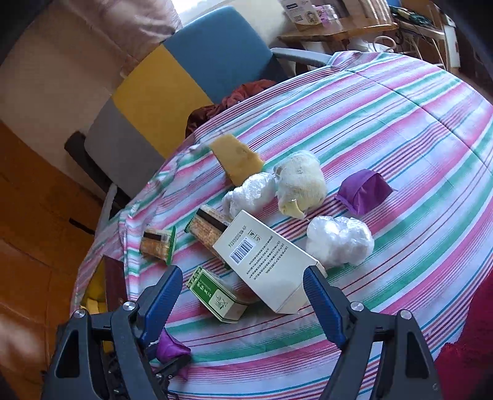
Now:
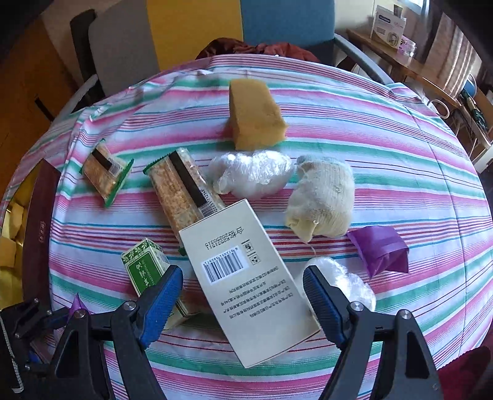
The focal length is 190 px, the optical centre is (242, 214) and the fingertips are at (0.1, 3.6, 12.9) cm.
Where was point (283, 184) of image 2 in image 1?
[274, 192]
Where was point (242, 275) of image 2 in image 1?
[253, 251]
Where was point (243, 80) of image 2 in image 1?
[217, 140]
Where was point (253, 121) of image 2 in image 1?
[234, 164]
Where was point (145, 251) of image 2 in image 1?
[200, 273]
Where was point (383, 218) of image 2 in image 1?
[362, 168]
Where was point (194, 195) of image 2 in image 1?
[220, 228]
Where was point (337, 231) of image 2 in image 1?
[316, 198]
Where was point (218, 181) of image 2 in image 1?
[230, 211]
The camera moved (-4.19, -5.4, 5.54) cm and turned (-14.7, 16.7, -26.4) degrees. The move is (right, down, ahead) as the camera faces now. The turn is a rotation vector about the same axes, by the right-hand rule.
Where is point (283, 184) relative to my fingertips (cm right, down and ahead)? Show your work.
Match in image 1: (274, 192)
Lens distortion: small
Corrected for the turn = (274, 192) rotated by (14.7, -16.7, 26.4) degrees = (238, 147)
Disparity in x = 238 − 283 = -45 px
Pixels from centre = 238 − 242 = -4 px
Depth = (focal length × move right − pixels from centre × move ahead) ÷ disparity = (190 × (-4.19) − (-4) × 5.54) ÷ (-45) = (-796.1 − (-22.16)) ÷ (-45) = -773.94 ÷ (-45) = 17.2 cm
Right of the camera ≈ 3.9 cm
Down from the camera ≈ -2.8 cm
From the fingertips = (right, down, depth) − fingertips = (3.9, -2.8, 17.2) − (0.1, 3.6, 12.9) = (3.8, -6.4, 4.3) cm
Between the fingers? no
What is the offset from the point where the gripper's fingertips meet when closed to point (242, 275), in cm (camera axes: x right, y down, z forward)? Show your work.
Match in image 1: (253, 251)
Lens distortion: small
Corrected for the turn = (253, 251) rotated by (14.7, -16.7, 26.4) degrees = (192, 192)
Disparity in y = 192 − 275 = -83 px
Pixels from centre = 192 − 214 = -22 px
Depth = (focal length × move down − pixels from centre × move ahead) ÷ disparity = (190 × (-5.4) − (-22) × 5.54) ÷ (-83) = (-1026 − (-121.88)) ÷ (-83) = -904.12 ÷ (-83) = 10.9 cm
Right of the camera = (x − centre x) × depth ÷ focal length = (242 − 242) × 10.9 ÷ 190 = 0.0 cm
Down from the camera = (y − centre y) × depth ÷ focal length = (275 − 214) × 10.9 ÷ 190 = 3.5 cm
From the fingertips = (right, down, depth) − fingertips = (0.0, 3.5, 10.9) − (0.1, 3.6, 12.9) = (-0.1, -0.1, -2.0) cm
Between the fingers? yes
